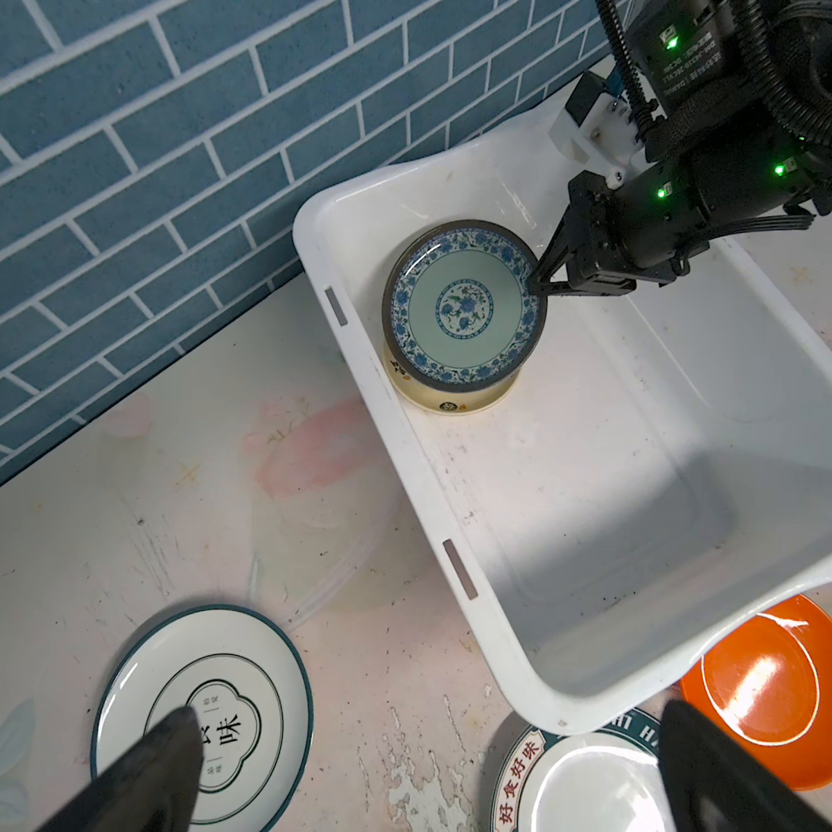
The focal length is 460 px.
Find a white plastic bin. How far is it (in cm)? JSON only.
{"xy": [683, 475], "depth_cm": 45.7}
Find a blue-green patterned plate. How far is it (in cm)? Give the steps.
Pixel: (461, 310)
Edge pixels: (443, 225), (482, 388)
Size in the image = √((482 - 443)² + (388 - 225)²) = 168 px
Real size ≈ 14.6 cm
Depth = focal length · real size / size in the image = 460 · 14.6 / 168 = 40.0 cm
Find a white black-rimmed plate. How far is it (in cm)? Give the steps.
Pixel: (216, 660)
Edge pixels: (119, 668), (306, 758)
Size in the image = √((306 - 119)² + (758 - 668)²) = 208 px
Real size ≈ 17.7 cm
Depth = focal length · real size / size in the image = 460 · 17.7 / 208 = 39.1 cm
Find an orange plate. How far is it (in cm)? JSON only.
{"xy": [775, 683], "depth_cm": 40.0}
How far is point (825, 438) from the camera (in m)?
0.349
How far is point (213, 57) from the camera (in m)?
0.352
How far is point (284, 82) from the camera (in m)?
0.401
